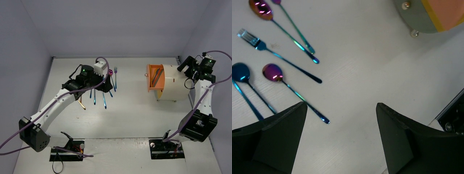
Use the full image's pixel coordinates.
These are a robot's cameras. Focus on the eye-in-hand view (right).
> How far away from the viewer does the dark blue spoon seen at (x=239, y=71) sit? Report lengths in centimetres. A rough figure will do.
31 cm
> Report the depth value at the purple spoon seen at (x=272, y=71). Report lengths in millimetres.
321 mm
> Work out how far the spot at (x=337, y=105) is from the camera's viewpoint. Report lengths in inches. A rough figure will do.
15 in
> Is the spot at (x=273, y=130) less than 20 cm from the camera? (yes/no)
yes
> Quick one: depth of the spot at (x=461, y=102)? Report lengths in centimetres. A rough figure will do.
47 cm
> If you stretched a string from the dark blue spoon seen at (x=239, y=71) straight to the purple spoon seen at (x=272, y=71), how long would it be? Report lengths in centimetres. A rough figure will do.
7 cm
